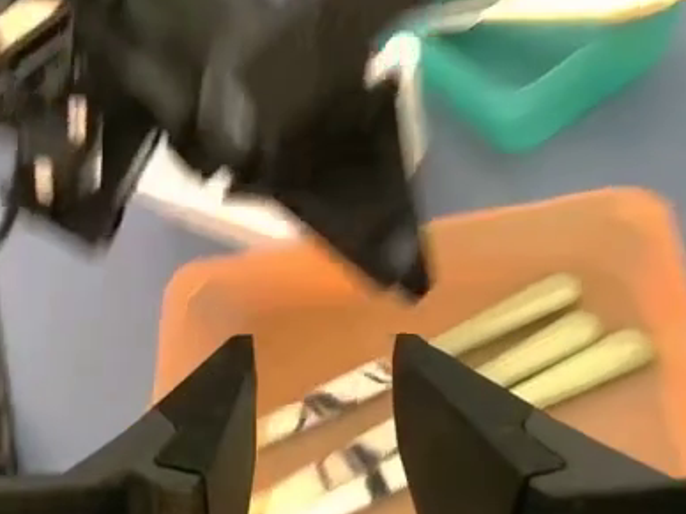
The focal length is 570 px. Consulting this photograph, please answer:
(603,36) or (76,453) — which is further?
(76,453)

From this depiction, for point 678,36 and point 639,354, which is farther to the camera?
point 678,36

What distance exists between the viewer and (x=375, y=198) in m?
0.18

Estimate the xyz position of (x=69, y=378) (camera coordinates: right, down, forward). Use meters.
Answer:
(-0.204, 0.091, 0.406)

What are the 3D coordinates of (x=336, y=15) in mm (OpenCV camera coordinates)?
(-2, -50, 120)

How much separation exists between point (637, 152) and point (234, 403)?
339 mm

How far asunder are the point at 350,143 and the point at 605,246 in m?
0.19

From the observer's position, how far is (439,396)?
8.3 cm

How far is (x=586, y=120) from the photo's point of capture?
0.37 m

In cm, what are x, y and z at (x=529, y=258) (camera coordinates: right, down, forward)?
(10.0, 0.1, 32.9)

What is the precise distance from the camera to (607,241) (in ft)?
1.01

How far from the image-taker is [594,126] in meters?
0.37

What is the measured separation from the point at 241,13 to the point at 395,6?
60 mm

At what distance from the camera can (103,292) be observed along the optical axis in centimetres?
43.1

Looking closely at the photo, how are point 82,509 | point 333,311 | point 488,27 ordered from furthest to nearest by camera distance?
point 488,27
point 333,311
point 82,509

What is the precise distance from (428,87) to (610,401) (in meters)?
0.23

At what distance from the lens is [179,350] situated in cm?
31.6

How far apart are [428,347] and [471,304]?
0.25 meters

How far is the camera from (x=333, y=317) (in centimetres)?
36.1

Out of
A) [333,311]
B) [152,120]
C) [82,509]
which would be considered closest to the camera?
[82,509]

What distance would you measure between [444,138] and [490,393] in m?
0.33

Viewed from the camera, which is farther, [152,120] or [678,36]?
[678,36]

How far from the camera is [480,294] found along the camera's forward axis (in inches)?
13.33
